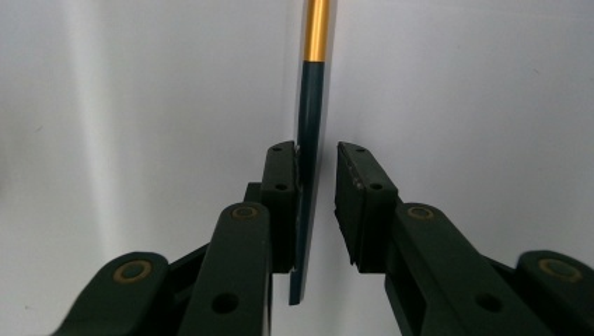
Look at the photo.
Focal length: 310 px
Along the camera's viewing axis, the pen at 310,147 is 104 mm out.
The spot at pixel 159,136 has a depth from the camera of 120 mm.
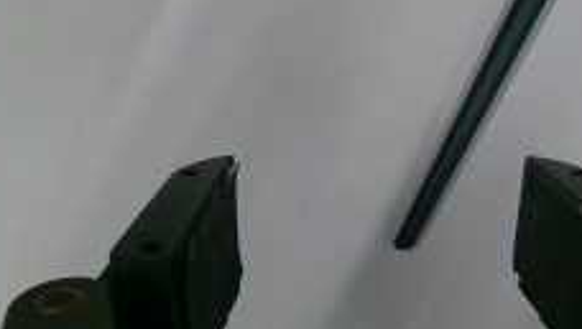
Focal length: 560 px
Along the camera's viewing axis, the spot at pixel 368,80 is 152 mm out.
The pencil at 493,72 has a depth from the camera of 143 mm.
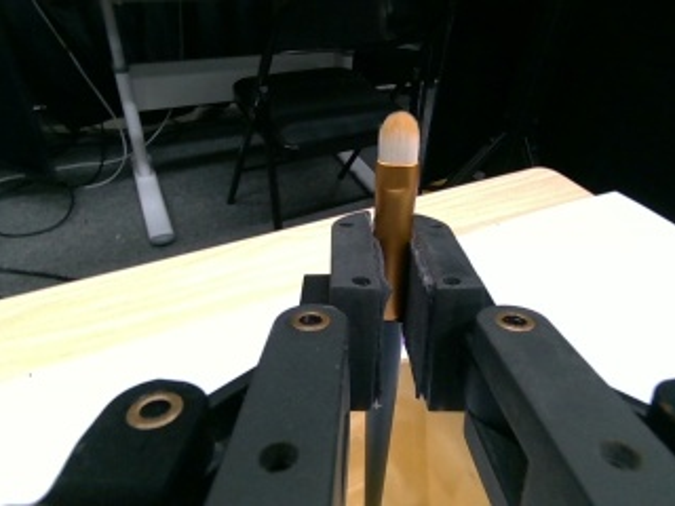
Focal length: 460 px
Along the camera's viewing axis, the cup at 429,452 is 215 mm out.
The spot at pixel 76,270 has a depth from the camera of 1283 mm.
